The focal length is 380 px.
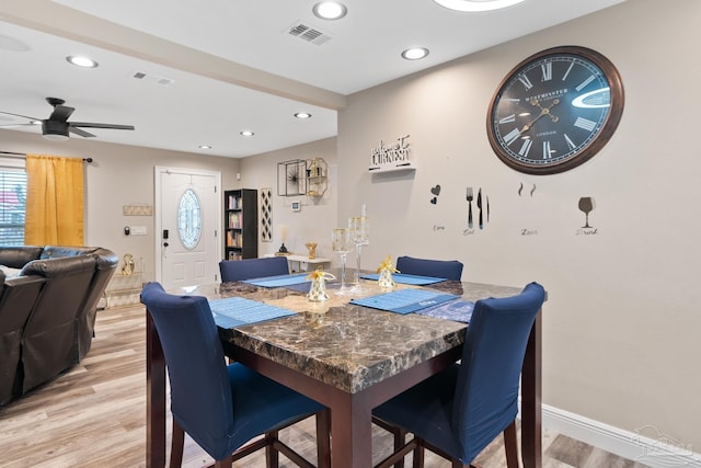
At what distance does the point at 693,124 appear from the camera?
183 cm

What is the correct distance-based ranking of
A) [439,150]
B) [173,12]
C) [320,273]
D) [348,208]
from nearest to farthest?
[320,273] < [173,12] < [439,150] < [348,208]

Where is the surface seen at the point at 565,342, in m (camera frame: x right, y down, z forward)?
(1.26, 0.64, 2.25)

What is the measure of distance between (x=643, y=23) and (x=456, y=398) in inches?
83.5

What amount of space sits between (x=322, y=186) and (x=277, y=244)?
4.56ft

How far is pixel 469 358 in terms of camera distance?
1.09m

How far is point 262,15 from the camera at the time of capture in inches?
85.4

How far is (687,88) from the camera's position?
1847mm

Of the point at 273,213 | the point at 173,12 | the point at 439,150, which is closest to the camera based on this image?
the point at 173,12

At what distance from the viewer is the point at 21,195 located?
16.1 feet

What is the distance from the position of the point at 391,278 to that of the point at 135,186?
5.28m

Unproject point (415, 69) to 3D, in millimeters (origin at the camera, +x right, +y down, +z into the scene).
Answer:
(492, -1239, 2896)

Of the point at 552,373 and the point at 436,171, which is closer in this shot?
the point at 552,373

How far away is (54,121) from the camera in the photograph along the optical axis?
3.46 m

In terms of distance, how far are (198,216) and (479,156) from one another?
206 inches

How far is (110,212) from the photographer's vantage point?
5574mm

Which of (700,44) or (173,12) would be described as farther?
(173,12)

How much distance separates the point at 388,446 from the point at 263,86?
2613 mm

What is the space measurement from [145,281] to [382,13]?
5.44 metres

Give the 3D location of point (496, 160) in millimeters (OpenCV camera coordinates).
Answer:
(954, -479, 2504)

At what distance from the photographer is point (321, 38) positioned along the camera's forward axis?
2.42m

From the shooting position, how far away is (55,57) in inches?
105

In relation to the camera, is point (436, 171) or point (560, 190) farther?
point (436, 171)
